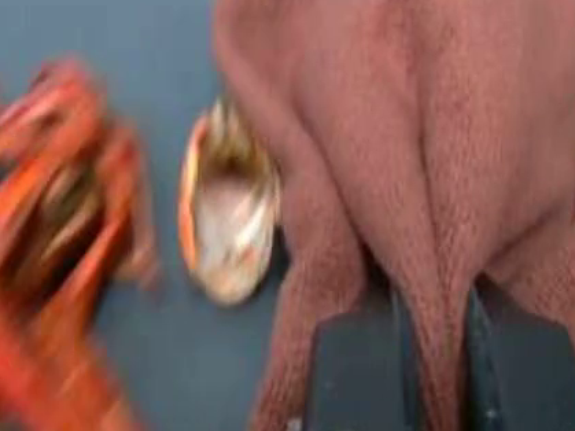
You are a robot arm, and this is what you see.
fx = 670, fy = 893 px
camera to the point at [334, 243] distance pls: 13.5 cm.
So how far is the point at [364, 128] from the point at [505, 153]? 2.8 cm.
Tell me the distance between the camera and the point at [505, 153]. 12.9 cm.
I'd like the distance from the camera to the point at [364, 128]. 13.5 cm.
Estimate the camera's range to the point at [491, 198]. 12.6 cm.
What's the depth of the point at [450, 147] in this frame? 12.9 cm.
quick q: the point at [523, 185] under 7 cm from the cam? No.
